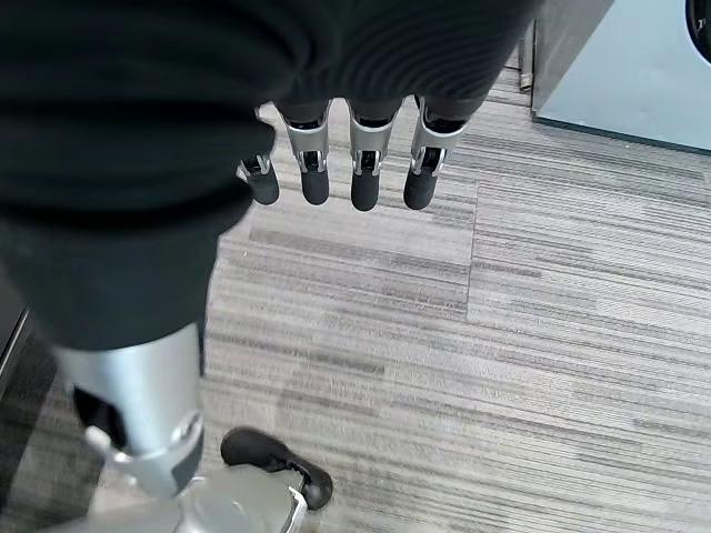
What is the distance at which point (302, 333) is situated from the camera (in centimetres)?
60.5

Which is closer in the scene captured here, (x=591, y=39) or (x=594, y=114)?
(x=591, y=39)

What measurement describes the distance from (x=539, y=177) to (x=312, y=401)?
61.2 cm

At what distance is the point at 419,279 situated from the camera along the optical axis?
0.636m

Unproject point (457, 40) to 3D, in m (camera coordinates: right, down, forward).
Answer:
(0.026, -0.053, 0.076)

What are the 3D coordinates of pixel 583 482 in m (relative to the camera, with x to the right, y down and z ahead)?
(0.379, 0.308, 0.538)

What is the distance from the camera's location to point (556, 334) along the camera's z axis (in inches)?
23.93

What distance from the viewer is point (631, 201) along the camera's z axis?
0.682m

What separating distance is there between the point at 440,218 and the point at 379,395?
0.350 metres

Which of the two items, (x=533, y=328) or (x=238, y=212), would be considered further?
(x=533, y=328)

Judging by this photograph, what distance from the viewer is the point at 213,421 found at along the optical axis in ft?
1.844

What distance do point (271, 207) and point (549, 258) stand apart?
530 millimetres

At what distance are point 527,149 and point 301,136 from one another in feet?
2.381

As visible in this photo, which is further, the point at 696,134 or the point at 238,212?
the point at 696,134

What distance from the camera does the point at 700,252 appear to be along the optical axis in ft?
2.139

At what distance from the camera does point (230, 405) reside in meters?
0.568

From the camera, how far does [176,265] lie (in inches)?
2.43

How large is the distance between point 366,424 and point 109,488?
0.398 meters

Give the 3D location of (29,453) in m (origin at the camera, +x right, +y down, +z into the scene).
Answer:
(-0.483, 0.267, 0.543)

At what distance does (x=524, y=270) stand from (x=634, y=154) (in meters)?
0.362

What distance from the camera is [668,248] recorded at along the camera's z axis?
2.147 feet

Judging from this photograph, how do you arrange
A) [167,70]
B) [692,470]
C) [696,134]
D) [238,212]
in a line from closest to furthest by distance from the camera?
[167,70] → [238,212] → [692,470] → [696,134]

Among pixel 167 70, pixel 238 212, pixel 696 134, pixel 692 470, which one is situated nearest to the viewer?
pixel 167 70
